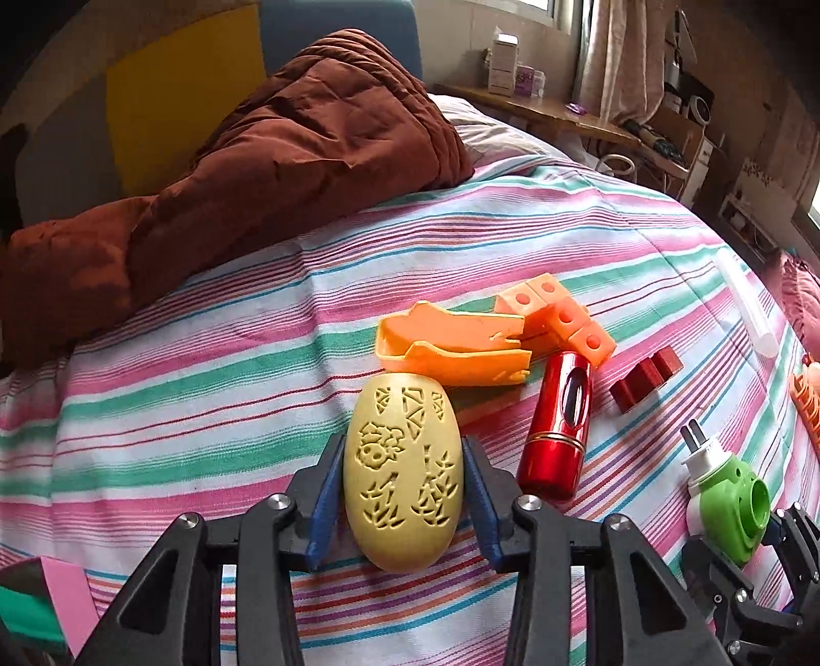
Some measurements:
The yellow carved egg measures 1.6 inches across.
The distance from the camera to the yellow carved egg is 4.0 inches.
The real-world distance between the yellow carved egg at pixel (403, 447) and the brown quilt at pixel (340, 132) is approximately 9.9 inches.
